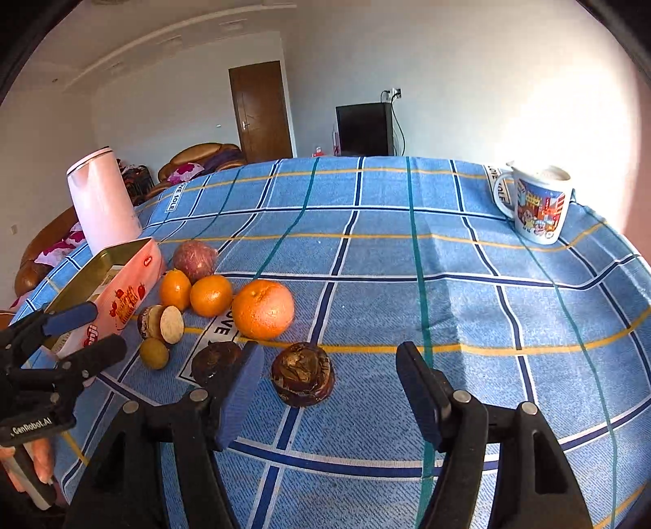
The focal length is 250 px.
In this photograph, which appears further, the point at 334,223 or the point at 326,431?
the point at 334,223

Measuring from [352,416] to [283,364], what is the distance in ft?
0.16

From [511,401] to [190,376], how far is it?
0.22 meters

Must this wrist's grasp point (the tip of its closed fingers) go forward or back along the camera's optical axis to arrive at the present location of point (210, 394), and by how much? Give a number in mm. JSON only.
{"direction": "back", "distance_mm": 59}

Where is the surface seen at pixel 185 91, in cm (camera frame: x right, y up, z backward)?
(-229.3, 302.9, -265.2)

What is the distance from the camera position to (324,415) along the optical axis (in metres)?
0.13

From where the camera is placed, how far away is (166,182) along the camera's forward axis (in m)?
2.78

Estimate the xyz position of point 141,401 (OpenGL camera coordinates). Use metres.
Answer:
(-0.140, -0.090, -0.132)

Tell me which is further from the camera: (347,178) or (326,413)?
(347,178)

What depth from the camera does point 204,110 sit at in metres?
3.00

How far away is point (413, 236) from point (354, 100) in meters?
2.16

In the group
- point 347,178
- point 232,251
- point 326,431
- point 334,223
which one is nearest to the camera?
point 326,431

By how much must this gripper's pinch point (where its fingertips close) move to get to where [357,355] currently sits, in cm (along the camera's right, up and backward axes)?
(1.8, -1.2, -2.9)

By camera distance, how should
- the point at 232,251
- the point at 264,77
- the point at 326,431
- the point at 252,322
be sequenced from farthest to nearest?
1. the point at 264,77
2. the point at 232,251
3. the point at 252,322
4. the point at 326,431

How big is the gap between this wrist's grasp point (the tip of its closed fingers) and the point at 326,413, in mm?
40

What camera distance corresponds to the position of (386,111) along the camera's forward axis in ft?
4.08

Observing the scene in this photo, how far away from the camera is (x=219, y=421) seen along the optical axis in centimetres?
6.1

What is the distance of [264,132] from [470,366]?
4560 mm

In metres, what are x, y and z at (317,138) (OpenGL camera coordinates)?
(-0.139, 1.878, -2.927)

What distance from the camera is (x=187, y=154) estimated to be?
117.92 inches

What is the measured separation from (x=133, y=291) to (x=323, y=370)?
0.23m

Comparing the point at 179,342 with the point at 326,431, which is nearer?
the point at 326,431

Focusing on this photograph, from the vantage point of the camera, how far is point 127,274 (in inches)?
8.32

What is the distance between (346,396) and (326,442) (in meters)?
0.03

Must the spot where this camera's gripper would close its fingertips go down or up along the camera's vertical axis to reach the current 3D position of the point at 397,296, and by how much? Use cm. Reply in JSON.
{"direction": "up", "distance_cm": 2.4}

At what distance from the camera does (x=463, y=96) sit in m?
0.87

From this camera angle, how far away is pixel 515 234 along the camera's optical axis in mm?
268
